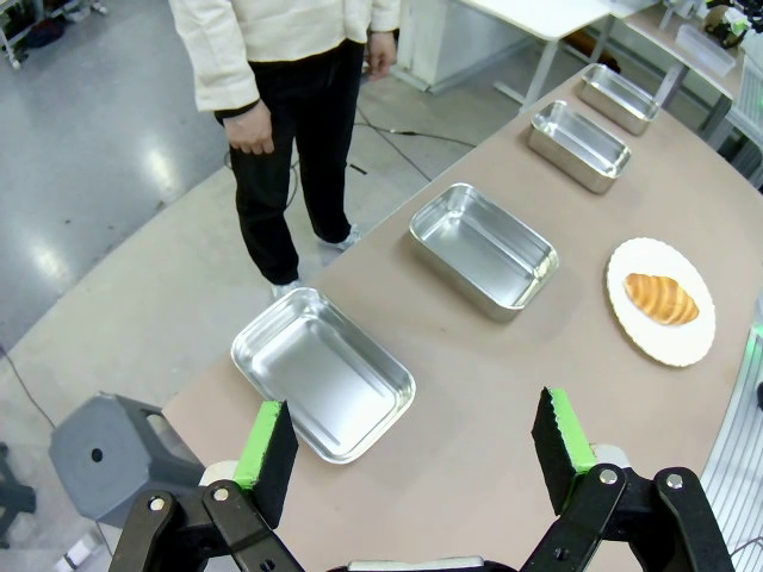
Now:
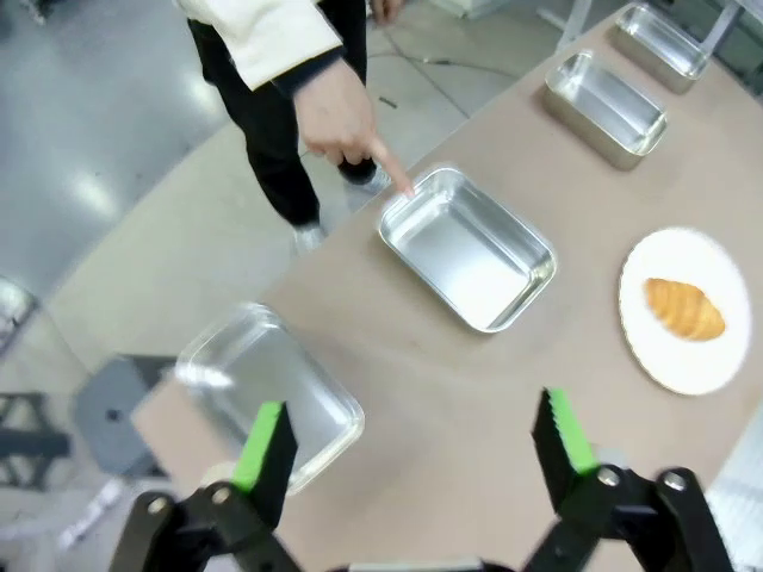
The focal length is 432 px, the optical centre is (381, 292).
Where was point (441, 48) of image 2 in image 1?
[406, 119]
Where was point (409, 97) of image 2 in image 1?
[377, 163]
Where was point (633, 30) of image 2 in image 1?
[597, 84]
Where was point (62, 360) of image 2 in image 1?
[26, 407]
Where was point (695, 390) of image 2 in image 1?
[680, 363]
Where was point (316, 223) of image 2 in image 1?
[295, 276]
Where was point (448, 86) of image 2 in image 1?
[414, 154]
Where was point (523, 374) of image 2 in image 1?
[540, 354]
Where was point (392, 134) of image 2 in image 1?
[362, 197]
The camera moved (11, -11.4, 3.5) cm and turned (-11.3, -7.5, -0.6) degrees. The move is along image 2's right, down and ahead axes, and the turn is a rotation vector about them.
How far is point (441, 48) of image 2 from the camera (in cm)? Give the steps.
Match in image 1: (406, 119)
Lens distortion: too large to triangulate
Depth by eye ≈ 176.6 cm
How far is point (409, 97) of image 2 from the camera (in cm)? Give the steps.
Match in image 1: (377, 163)
Lens distortion: too large to triangulate
Depth by eye ≈ 168.8 cm
